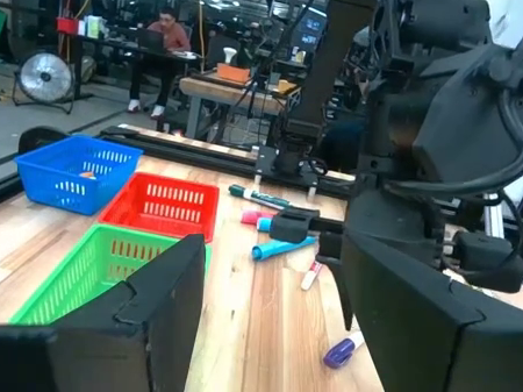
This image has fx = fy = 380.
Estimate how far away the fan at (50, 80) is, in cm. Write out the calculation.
Actual size ≈ 51.5 cm
Edges: (18, 70), (73, 87)
Size in pixels = sqrt((73 - 18)^2 + (87 - 70)^2) = 58 px
Depth = focal length * actual size / size in pixels = 380 * 51.5 / 58 = 337.4 cm
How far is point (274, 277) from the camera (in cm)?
43.9
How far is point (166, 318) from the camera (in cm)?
6.9
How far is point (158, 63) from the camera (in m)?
3.598
